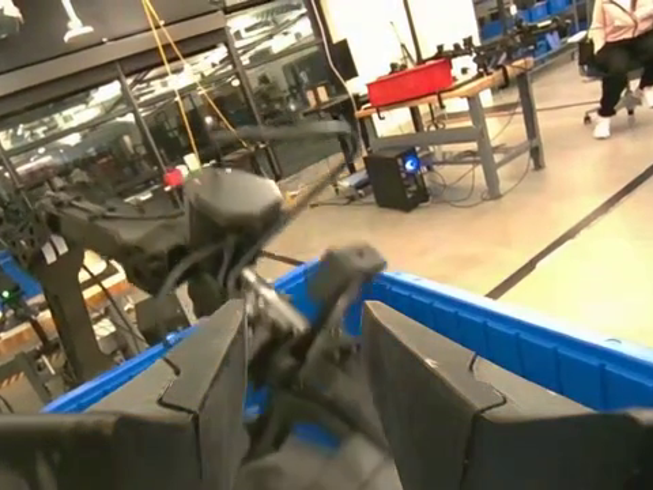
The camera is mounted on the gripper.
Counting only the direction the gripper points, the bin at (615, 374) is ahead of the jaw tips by 138 mm.
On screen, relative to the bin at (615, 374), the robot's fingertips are higher.
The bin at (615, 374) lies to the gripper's right.
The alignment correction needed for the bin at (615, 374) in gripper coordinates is 209 mm to the right and 123 mm down.
